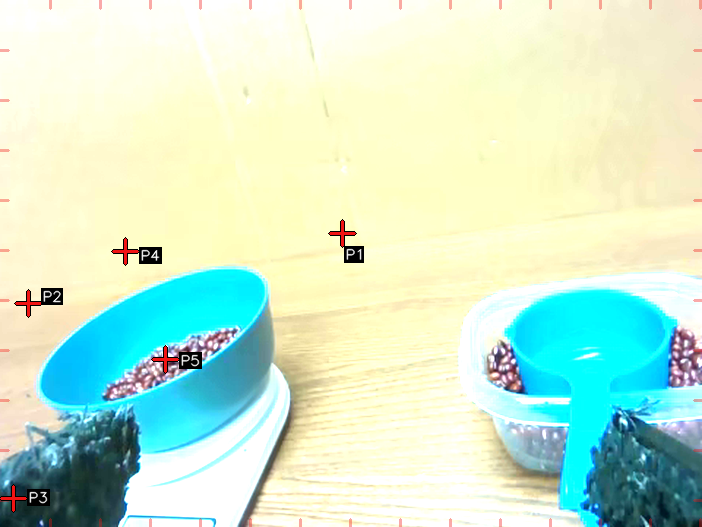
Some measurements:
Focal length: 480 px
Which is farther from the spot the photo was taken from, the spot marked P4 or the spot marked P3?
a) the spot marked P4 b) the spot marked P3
a
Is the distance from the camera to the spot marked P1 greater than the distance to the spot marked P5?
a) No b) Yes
b
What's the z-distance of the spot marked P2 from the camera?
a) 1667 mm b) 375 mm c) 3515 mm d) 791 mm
d
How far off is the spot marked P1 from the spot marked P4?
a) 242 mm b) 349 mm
b
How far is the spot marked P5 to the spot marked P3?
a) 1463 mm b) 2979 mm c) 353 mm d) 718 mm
c
